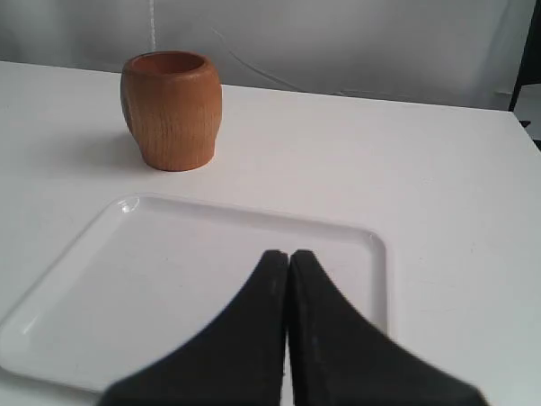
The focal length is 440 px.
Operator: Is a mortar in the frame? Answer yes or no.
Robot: yes
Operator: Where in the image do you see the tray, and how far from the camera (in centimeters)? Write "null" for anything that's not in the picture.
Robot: (95, 271), 36.3cm
